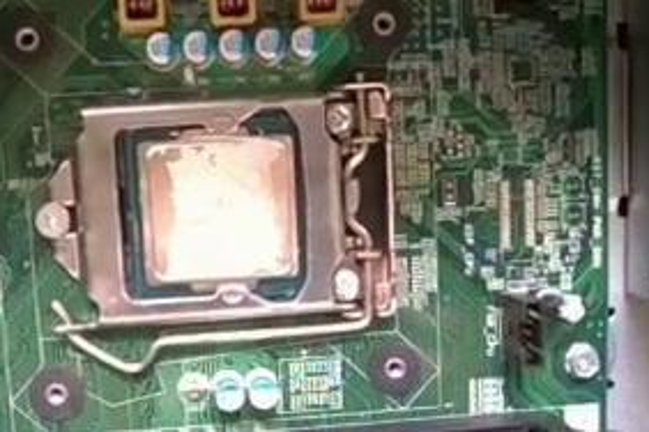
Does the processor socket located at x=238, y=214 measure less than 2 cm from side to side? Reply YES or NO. NO.
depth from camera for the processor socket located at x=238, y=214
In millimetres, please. 192 mm.
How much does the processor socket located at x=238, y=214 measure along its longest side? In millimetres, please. 73 mm.
